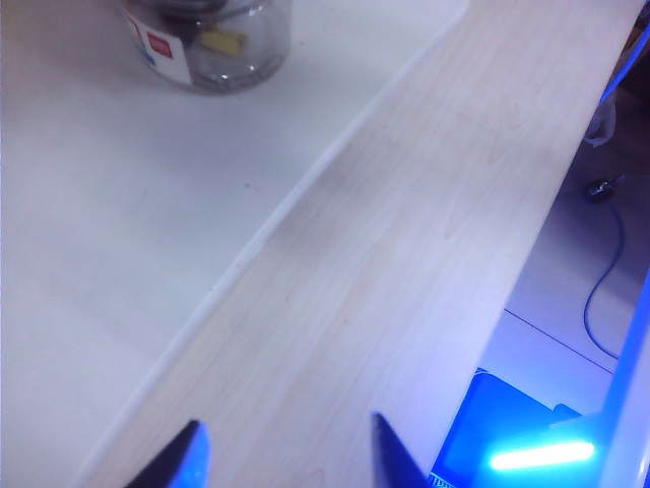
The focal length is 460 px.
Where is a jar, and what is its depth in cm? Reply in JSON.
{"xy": [221, 46], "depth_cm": 25.8}
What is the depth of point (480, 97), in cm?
38.5
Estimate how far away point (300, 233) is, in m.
0.32
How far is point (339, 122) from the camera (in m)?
0.29
